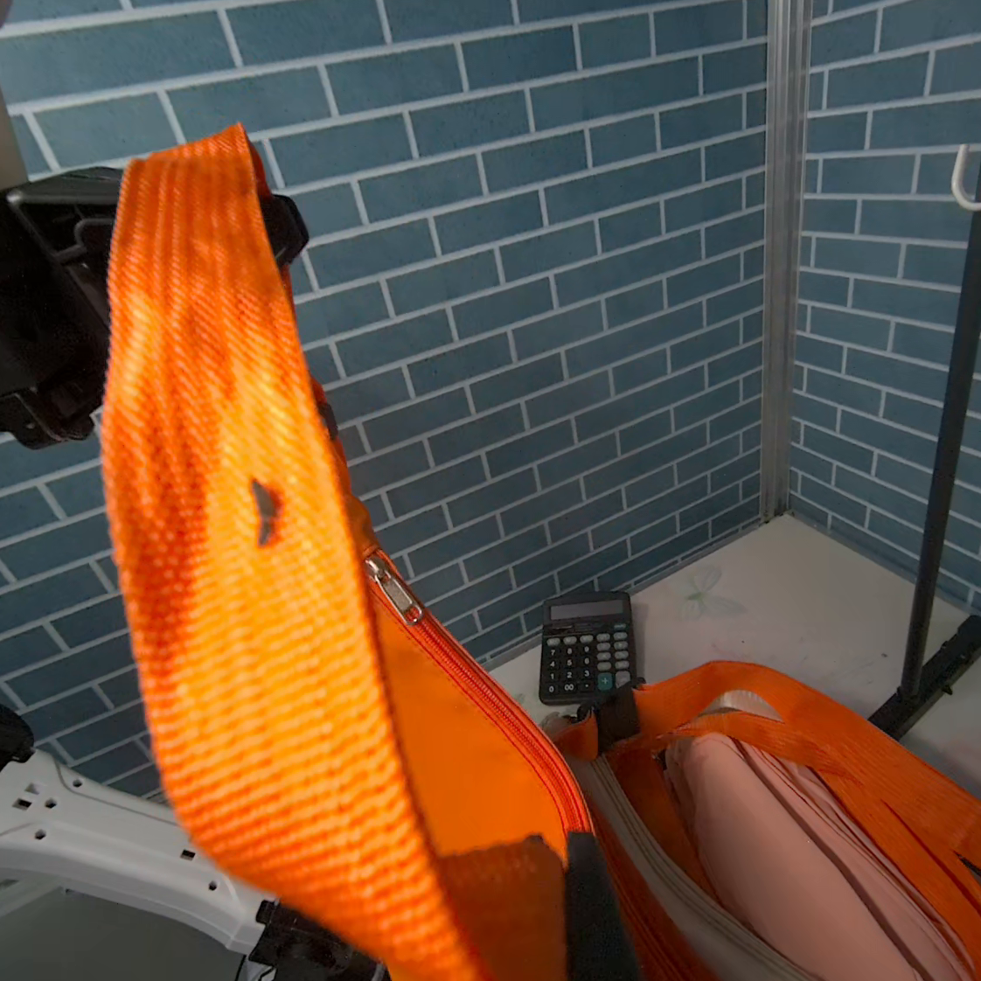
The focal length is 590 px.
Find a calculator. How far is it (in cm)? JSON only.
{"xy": [586, 621], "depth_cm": 77.2}
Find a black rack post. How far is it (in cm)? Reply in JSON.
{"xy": [930, 679], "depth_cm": 62.8}
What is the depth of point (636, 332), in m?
0.74
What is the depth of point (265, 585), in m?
0.07
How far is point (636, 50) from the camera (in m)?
0.60
